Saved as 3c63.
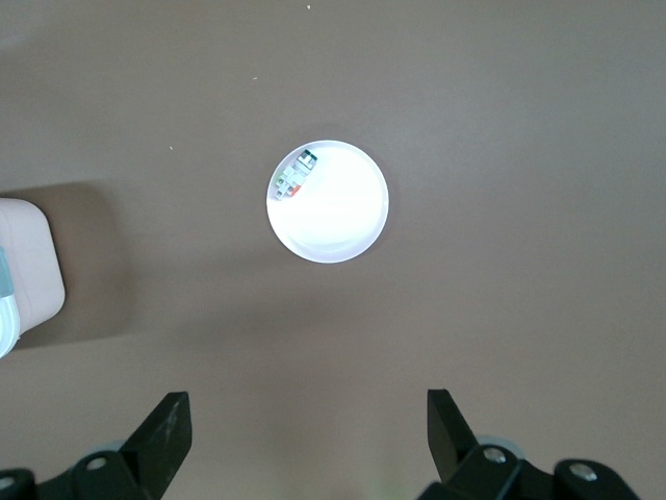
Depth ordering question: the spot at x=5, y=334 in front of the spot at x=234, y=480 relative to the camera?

yes

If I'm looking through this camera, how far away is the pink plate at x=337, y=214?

~62.5 cm

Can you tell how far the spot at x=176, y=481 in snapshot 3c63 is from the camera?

~70.7 cm

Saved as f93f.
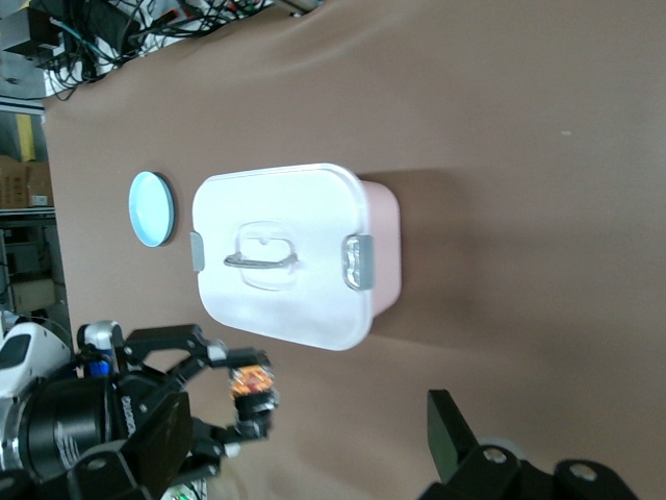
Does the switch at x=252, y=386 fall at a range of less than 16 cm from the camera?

no

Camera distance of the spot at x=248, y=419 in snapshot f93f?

~34.2 cm

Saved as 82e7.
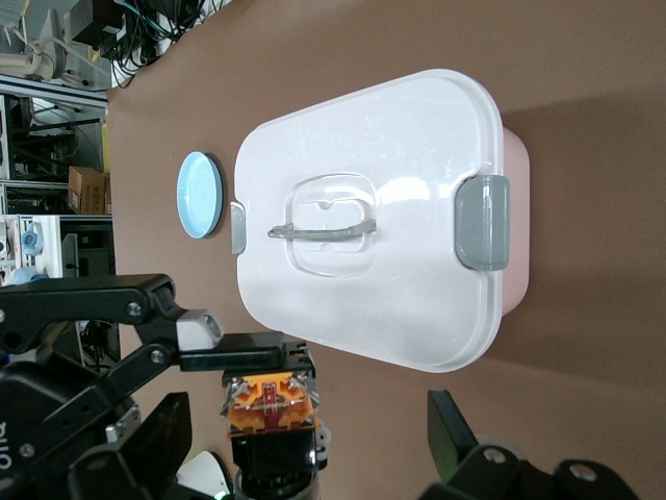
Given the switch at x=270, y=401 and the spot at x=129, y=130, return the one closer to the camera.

the switch at x=270, y=401

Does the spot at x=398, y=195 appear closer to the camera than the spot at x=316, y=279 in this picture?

yes

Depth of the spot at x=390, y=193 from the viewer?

~33.5 cm

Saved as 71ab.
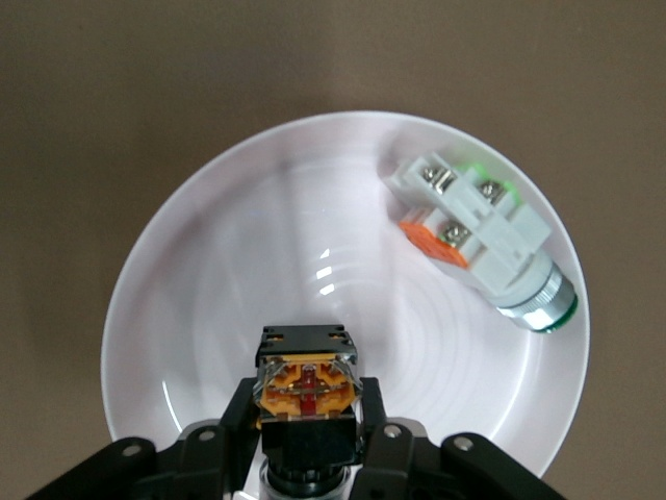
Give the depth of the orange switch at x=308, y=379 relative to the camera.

~13.9 cm

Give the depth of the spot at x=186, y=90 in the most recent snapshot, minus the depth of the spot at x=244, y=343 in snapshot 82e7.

-3.4 cm

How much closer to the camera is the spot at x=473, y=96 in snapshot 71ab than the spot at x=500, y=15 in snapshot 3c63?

41.9 cm

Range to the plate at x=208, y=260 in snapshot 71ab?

~14.8 cm

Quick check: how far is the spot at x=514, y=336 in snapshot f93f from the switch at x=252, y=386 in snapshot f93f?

~35.8 cm

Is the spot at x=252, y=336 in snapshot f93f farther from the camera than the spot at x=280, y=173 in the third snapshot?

yes

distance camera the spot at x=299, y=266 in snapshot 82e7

~42.3 cm

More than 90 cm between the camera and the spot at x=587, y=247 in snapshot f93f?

no

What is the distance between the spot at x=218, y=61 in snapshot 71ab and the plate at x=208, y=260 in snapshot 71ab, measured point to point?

~7.1 cm

